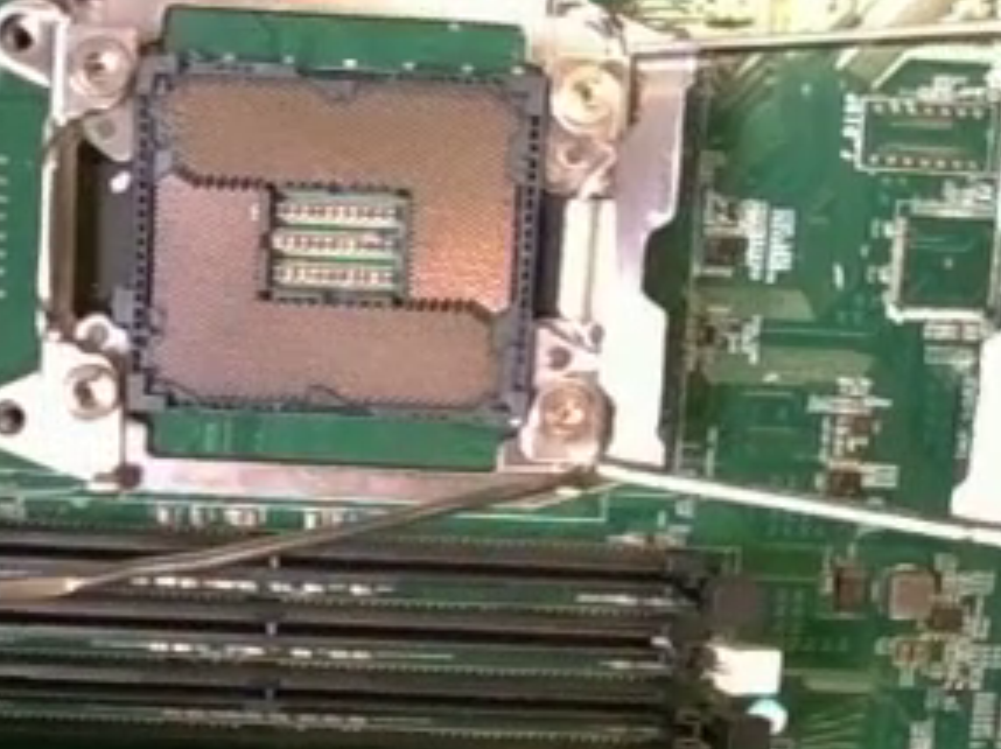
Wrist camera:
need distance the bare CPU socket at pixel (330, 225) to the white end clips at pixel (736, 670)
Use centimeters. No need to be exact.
9 cm.
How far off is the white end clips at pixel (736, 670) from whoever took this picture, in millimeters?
196 mm.
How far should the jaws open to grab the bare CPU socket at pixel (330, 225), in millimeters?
59 mm.
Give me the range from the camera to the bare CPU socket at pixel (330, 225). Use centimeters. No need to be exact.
20 cm.
